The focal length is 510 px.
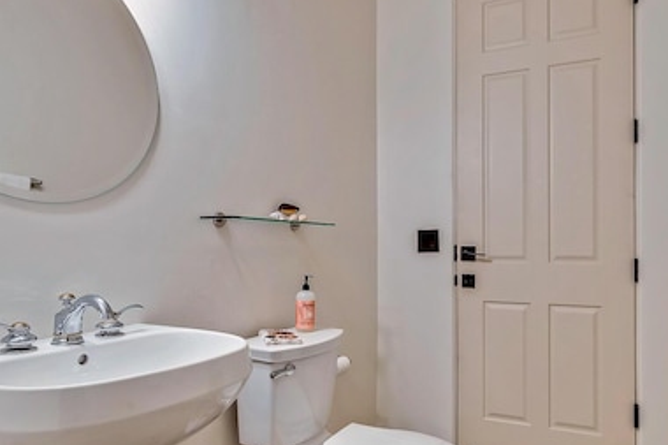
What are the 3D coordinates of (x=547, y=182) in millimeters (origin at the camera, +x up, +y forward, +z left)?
(182, 2251, -978)

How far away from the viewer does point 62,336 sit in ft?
3.66

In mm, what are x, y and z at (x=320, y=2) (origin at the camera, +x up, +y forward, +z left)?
(938, 2266, 44)

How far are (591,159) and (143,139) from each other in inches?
70.7

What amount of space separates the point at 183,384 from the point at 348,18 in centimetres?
203

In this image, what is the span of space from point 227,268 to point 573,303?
59.1 inches

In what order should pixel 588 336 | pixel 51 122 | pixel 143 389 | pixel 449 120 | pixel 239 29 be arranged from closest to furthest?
pixel 143 389
pixel 51 122
pixel 239 29
pixel 588 336
pixel 449 120

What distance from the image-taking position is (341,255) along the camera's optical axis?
2307 mm

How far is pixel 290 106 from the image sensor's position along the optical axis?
202 centimetres

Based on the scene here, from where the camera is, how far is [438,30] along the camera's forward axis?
2565 millimetres

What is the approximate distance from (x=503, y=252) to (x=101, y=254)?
1.71 m

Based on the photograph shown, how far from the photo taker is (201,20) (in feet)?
5.35

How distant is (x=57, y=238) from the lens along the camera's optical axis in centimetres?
121

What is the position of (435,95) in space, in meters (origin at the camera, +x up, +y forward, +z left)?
(0.63, 2.55, -0.52)

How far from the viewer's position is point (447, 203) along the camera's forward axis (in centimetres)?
248

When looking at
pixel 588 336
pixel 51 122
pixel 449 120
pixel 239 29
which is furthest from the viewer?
pixel 449 120

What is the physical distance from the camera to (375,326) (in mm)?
2563

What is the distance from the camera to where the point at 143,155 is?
1.42 meters

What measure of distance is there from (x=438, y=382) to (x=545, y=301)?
66cm

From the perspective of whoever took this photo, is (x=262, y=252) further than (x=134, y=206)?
Yes

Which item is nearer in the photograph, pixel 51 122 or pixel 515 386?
pixel 51 122

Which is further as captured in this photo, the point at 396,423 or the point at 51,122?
the point at 396,423

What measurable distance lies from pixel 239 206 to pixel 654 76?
176 centimetres
